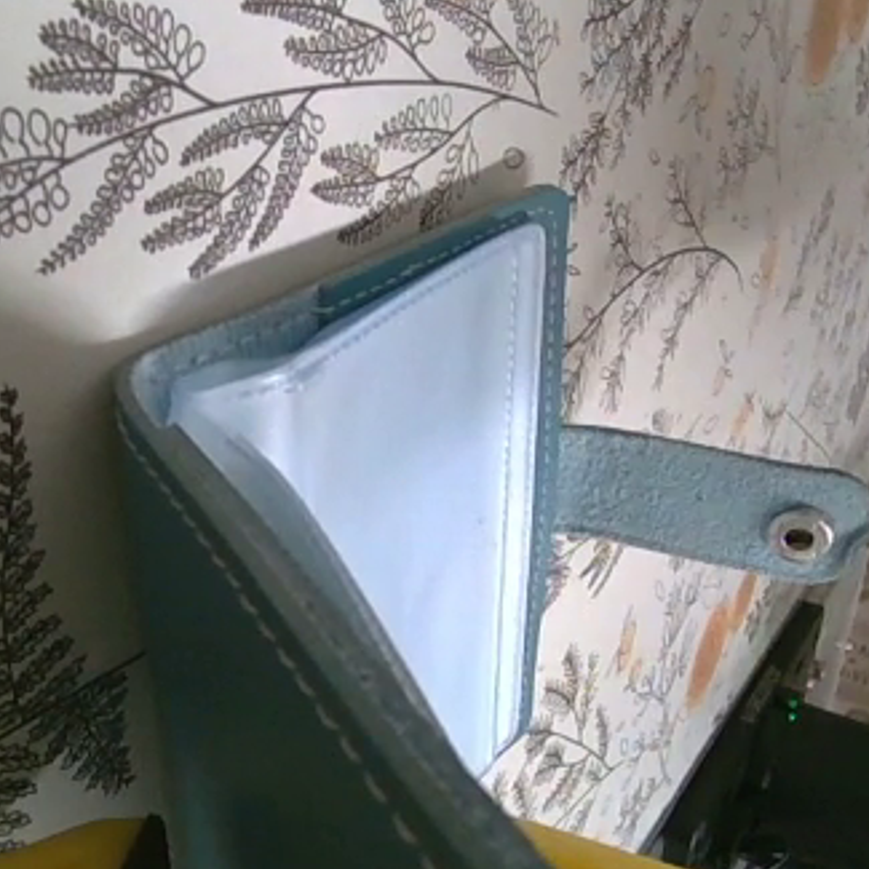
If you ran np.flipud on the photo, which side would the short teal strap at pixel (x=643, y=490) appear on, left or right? right
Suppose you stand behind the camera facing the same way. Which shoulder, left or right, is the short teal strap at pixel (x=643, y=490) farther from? left
